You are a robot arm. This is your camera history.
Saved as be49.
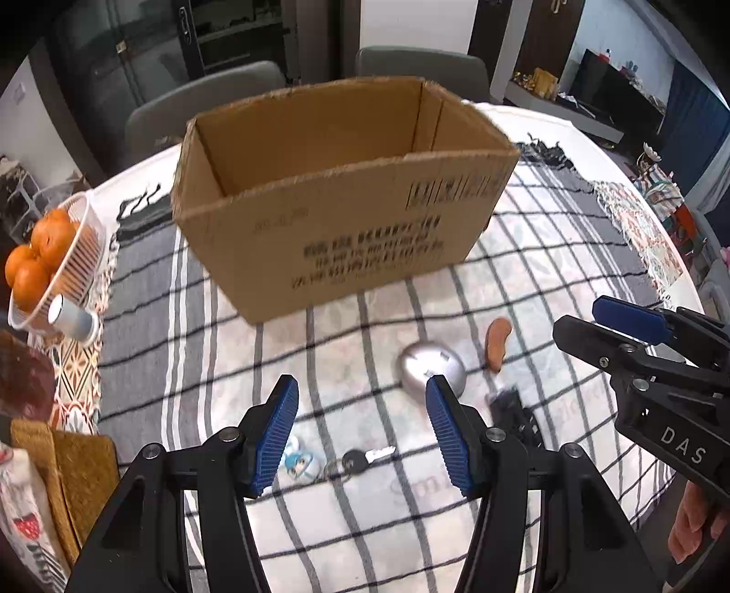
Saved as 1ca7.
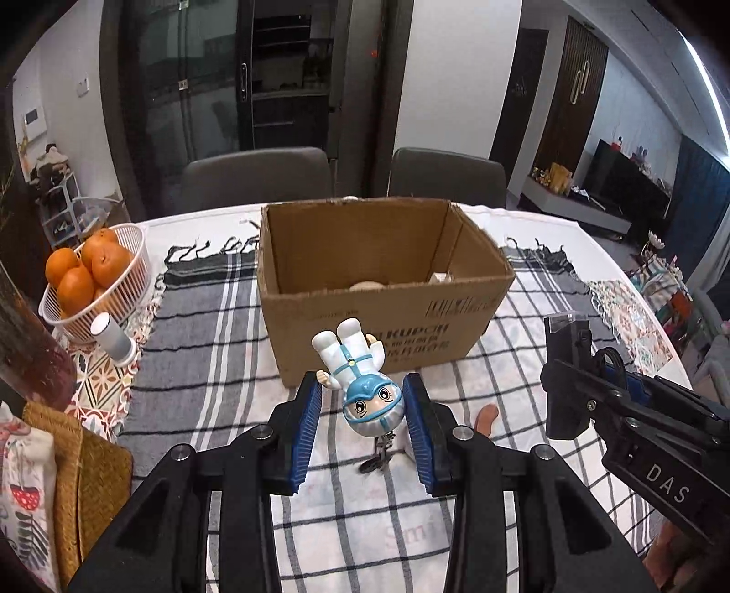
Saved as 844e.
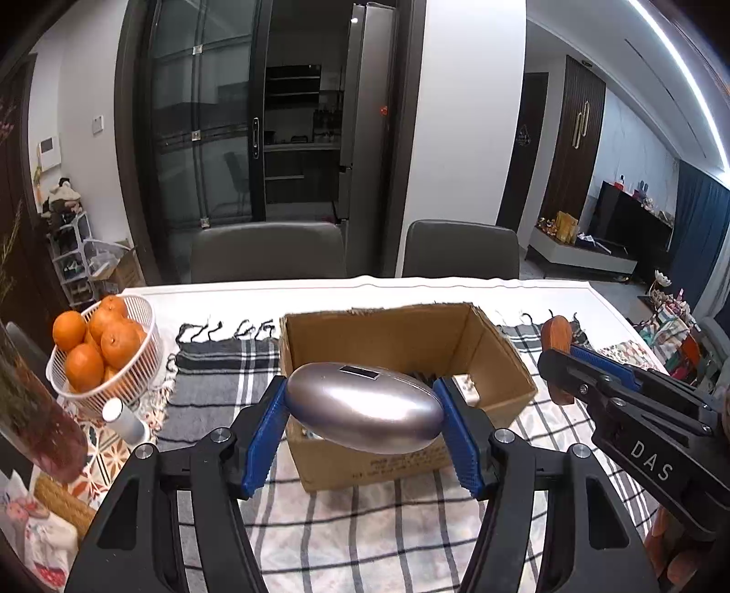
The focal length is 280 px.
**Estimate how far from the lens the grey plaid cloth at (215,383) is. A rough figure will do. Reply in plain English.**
Relative to the camera, the grey plaid cloth at (215,383) sits at a depth of 0.38 meters.

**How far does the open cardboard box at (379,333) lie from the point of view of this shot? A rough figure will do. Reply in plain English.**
From where the picture was taken, the open cardboard box at (379,333) is about 0.33 meters away.

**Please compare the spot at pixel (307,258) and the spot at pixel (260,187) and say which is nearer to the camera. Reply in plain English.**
Measured from the camera, the closer of the spot at pixel (307,258) and the spot at pixel (260,187) is the spot at pixel (307,258).

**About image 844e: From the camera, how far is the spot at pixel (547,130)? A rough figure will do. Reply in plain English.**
The depth at the spot at pixel (547,130) is 1.90 meters.

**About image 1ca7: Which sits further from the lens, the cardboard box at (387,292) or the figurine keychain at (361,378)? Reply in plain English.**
For the figurine keychain at (361,378) versus the cardboard box at (387,292), the deeper object is the cardboard box.

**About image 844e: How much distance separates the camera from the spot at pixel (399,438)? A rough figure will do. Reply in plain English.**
The depth of the spot at pixel (399,438) is 0.09 meters.

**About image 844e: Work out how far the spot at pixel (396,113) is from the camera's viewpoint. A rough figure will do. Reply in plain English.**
Judging by eye, the spot at pixel (396,113) is 1.13 meters from the camera.

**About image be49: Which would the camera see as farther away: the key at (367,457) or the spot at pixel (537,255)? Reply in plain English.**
Given the key at (367,457) and the spot at pixel (537,255), the farther one from the lens is the spot at pixel (537,255).

